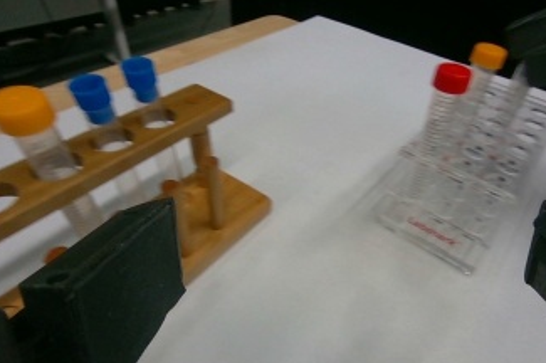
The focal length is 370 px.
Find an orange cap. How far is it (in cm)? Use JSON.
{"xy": [19, 106], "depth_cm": 14.5}
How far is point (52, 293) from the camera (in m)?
0.06
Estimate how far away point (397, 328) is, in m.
0.23
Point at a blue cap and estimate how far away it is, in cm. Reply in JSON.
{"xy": [136, 66], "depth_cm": 18.6}
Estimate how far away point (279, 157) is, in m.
0.34
